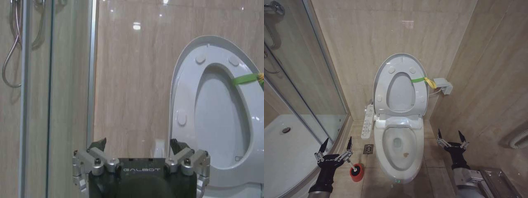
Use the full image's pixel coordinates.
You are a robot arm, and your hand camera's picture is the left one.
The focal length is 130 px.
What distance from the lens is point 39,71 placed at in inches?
33.66

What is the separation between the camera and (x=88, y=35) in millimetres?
808

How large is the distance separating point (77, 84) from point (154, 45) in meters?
0.491

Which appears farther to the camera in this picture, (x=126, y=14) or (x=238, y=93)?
(x=126, y=14)

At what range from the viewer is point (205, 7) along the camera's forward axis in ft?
2.756

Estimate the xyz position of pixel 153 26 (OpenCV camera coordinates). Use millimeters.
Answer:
(129, -351, 846)

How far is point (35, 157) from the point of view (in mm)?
784

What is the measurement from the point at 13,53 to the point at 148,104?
89.5 cm

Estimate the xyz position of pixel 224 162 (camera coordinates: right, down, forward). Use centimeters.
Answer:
(36.3, 18.5, 52.1)

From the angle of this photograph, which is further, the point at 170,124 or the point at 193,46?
the point at 193,46

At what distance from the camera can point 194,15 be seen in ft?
2.758

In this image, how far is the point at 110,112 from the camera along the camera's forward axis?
0.836 meters

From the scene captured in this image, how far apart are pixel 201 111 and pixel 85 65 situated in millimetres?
626

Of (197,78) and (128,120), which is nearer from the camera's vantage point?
(197,78)

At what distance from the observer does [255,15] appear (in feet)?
2.720

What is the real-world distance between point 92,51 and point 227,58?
69.9cm

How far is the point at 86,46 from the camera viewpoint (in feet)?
2.555
